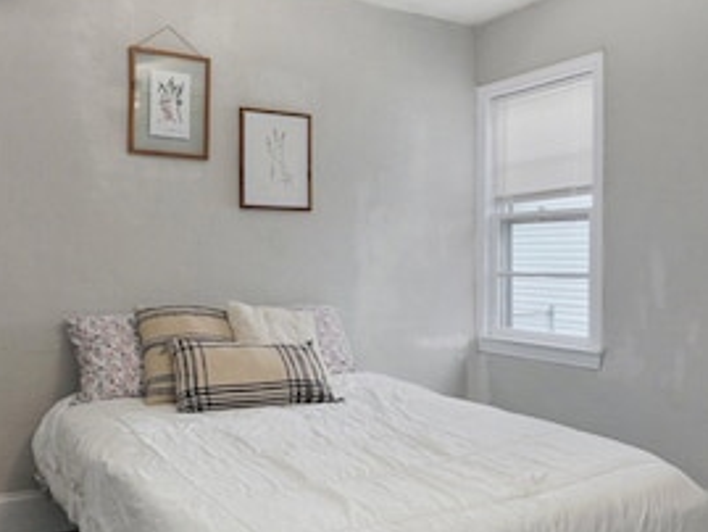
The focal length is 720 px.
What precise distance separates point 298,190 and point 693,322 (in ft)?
6.38

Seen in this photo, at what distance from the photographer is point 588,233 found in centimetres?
375

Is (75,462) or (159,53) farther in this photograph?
(159,53)

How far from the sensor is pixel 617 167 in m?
3.55

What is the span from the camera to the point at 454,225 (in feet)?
13.9

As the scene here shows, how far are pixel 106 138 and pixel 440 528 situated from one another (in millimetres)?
2345

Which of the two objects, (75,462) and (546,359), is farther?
(546,359)

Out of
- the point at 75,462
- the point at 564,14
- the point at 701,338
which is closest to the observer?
the point at 75,462

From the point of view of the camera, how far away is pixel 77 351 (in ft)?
9.72

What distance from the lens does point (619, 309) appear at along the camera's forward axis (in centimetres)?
352

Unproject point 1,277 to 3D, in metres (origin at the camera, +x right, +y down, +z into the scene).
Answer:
(-1.48, 0.05, 2.94)

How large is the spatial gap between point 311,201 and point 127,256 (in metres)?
1.00

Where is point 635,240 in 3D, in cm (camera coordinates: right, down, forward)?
(133, -11, 347)

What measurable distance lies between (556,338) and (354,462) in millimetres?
2126

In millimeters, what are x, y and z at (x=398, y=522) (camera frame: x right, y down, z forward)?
(97, 572, 1585)

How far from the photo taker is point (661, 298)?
335 cm

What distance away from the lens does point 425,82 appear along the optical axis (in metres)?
4.13

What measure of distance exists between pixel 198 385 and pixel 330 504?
3.77ft

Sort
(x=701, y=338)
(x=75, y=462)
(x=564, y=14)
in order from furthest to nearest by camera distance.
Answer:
(x=564, y=14) → (x=701, y=338) → (x=75, y=462)

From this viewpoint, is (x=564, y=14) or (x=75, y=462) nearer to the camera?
(x=75, y=462)

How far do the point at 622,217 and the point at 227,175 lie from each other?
6.32ft

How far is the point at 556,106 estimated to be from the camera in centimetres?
392

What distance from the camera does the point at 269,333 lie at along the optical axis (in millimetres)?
3163
